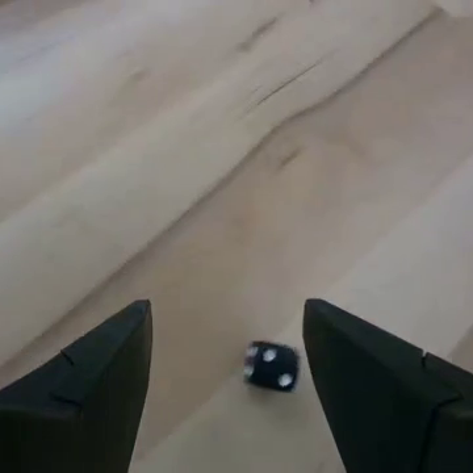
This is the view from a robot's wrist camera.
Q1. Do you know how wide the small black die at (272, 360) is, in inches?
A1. approximately 0.6 inches

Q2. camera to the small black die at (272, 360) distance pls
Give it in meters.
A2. approximately 0.127 meters

